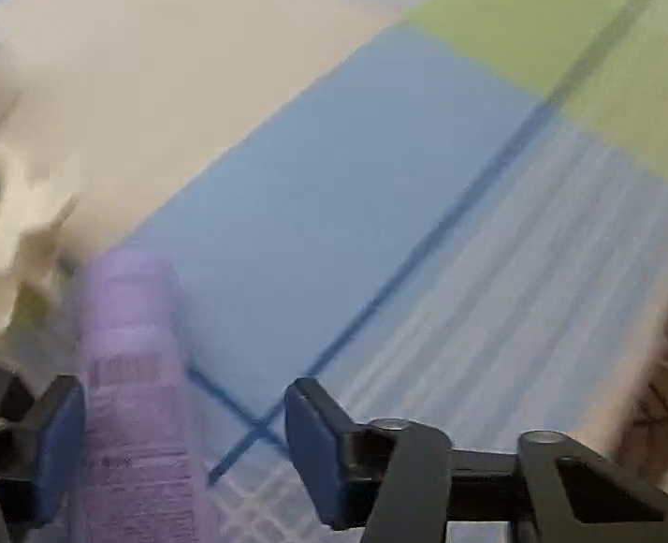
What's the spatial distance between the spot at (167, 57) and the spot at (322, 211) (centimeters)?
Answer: 9.5 cm
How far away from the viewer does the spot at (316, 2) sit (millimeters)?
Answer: 292 mm
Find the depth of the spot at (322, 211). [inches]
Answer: 9.1 in
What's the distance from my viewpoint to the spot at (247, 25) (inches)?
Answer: 11.0 in
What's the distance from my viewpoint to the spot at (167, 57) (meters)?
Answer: 0.264 m
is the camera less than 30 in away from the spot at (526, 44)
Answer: Yep
